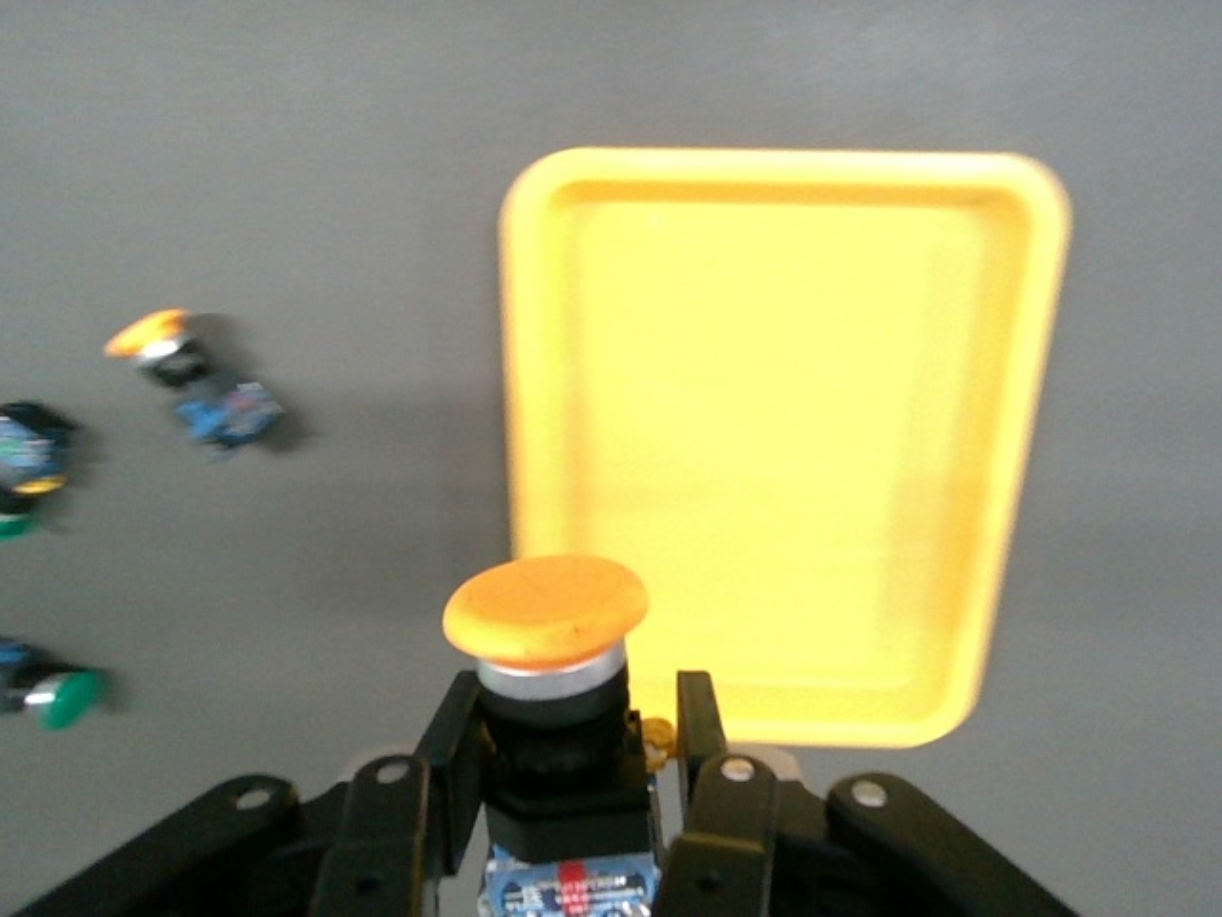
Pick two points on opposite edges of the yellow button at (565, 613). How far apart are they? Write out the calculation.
Actual span ≈ 3.8 cm
Edges: (445, 613), (644, 613)
Apparent span = 644 - 445 = 199 px
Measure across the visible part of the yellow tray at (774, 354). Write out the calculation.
Actual span ≈ 27.1 cm
Edges: (509, 443), (1026, 451)
Apparent span = √((1026 - 509)² + (451 - 443)²) = 517 px
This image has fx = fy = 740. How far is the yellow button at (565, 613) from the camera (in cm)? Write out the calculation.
Distance from the camera = focal length · actual span / apparent span = 740 · 3.8 / 199 = 14.1 cm
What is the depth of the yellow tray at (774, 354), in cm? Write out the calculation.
Distance from the camera = focal length · actual span / apparent span = 740 · 27.1 / 517 = 38.8 cm
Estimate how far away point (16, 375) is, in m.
0.43
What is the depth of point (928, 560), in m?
0.43
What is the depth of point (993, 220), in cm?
36.3
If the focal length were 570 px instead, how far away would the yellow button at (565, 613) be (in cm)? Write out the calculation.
Distance from the camera = focal length · actual span / apparent span = 570 · 3.8 / 199 = 10.9 cm
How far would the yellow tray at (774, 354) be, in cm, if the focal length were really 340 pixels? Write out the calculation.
Distance from the camera = focal length · actual span / apparent span = 340 · 27.1 / 517 = 17.8 cm
